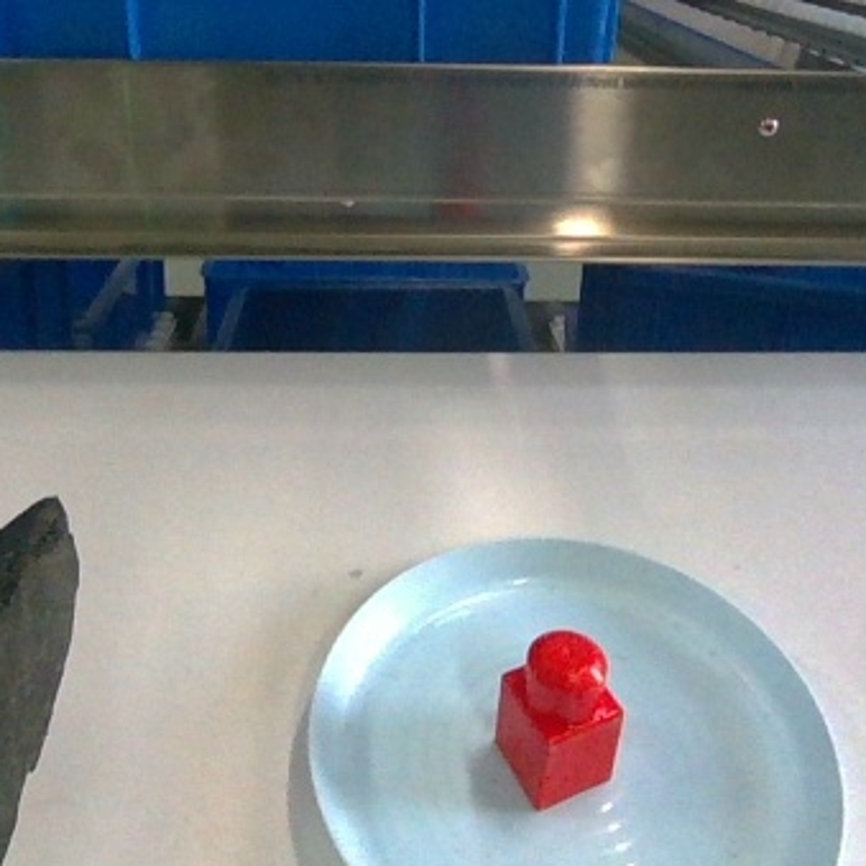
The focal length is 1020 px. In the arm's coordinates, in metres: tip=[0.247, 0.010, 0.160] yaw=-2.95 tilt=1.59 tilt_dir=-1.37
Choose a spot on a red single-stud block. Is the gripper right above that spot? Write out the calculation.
Red single-stud block: at (560, 721)
Going straight down, the gripper lands: below the picture
Gap right in the picture ≈ 0.044 m
Gap up in the picture ≈ 0.147 m
Picture right, in the arm's axes = (cos(yaw), sin(yaw)) = (cos(-2.95), sin(-2.95)) = (-0.982, -0.190)
Picture up, in the arm's axes = (-sin(yaw), cos(yaw)) = (0.190, -0.982)
Move = gap right × picture right + gap up × picture up = 0.044 × (-0.982, -0.190) + 0.147 × (0.190, -0.982) = (-0.015, -0.153) m
Goal = tip + move = (0.247, 0.010) + (-0.015, -0.153) = (0.232, -0.143) m
Distance to move = √((-0.015)² + (-0.153)²) = 0.154 m
Lined up (within 0.02 m)? 0.154 ≥ 0.02, so no
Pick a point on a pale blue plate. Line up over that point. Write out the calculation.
Pale blue plate: at (721, 798)
Going straight down, the gripper lands: below the picture
Gap right in the picture ≈ 0.102 m
Gap up in the picture ≈ 0.145 m
Picture right, in the arm's axes = (cos(yaw), sin(yaw)) = (cos(-2.95), sin(-2.95)) = (-0.982, -0.190)
Picture up, in the arm's axes = (-sin(yaw), cos(yaw)) = (0.190, -0.982)
Move = gap right × picture right + gap up × picture up = 0.102 × (-0.982, -0.190) + 0.145 × (0.190, -0.982) = (-0.073, -0.162) m
Goal = tip + move = (0.247, 0.010) + (-0.073, -0.162) = (0.174, -0.152) m
Distance to move = √((-0.073)² + (-0.162)²) = 0.178 m
Lined up to begin with (within 0.02 m)? 0.178 ≥ 0.02, so no
